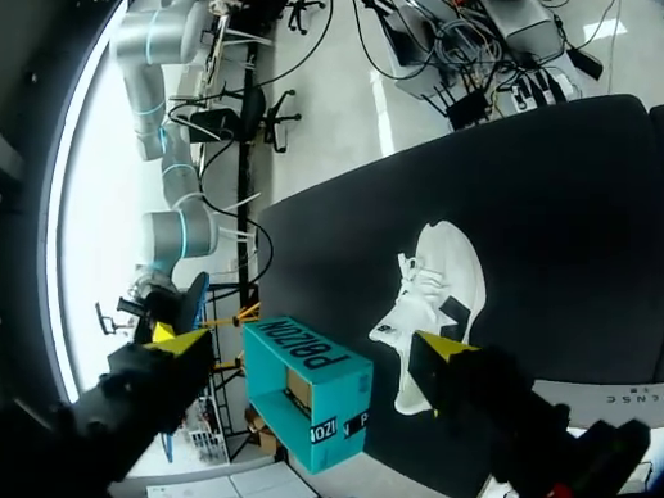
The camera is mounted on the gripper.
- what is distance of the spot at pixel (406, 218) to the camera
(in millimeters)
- approx. 485 millimeters
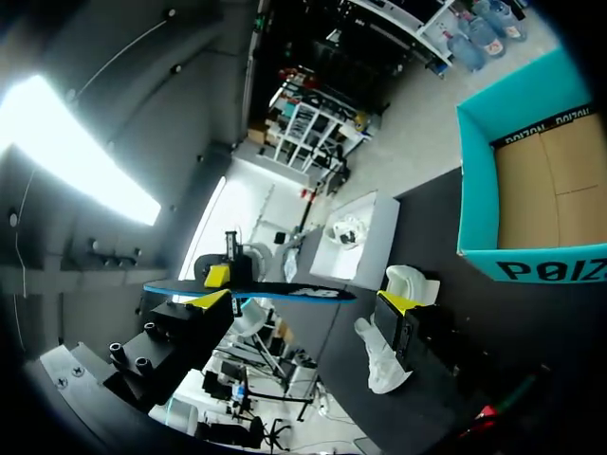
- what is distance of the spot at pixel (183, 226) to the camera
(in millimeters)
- approx. 4459 millimeters
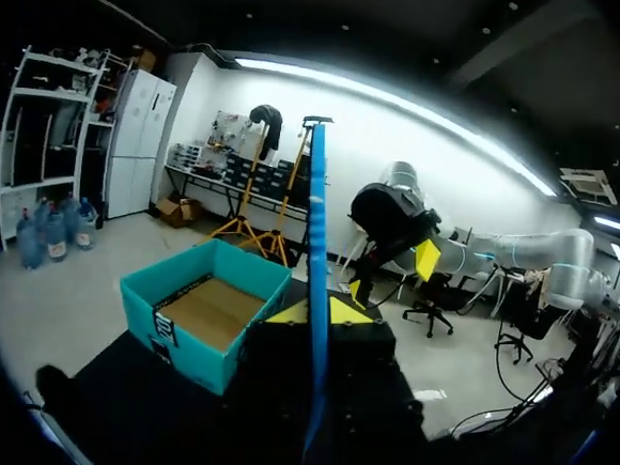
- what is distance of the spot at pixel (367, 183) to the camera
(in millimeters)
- approx. 3000 millimeters
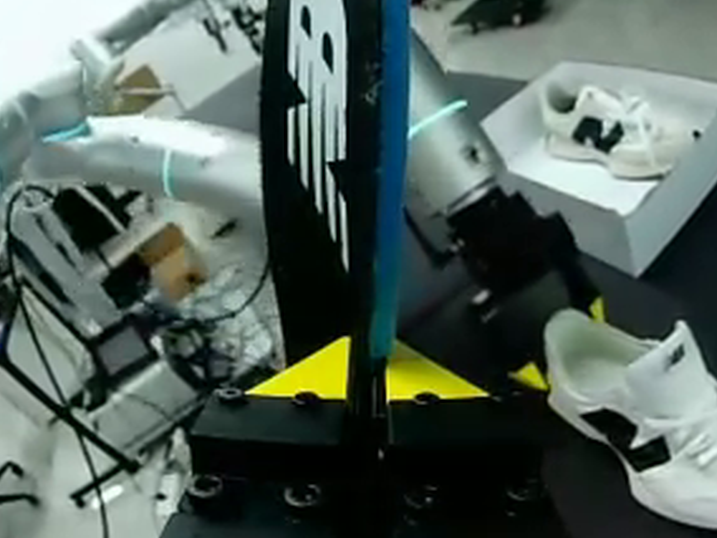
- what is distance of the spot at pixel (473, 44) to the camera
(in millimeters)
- approx. 3527 millimeters
